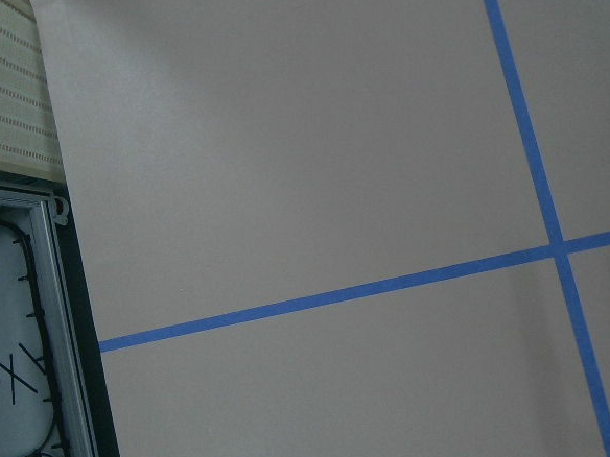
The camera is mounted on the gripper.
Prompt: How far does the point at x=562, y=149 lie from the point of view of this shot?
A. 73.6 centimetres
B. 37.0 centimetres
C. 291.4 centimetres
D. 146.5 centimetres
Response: B

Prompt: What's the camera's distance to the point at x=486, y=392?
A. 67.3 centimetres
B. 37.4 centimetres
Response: B

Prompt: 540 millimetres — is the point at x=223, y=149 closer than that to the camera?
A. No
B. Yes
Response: B

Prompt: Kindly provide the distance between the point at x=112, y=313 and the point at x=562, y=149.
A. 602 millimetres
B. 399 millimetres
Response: B

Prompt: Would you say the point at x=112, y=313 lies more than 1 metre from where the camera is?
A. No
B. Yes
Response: A

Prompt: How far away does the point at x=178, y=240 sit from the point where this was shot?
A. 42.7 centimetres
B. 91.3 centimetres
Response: A

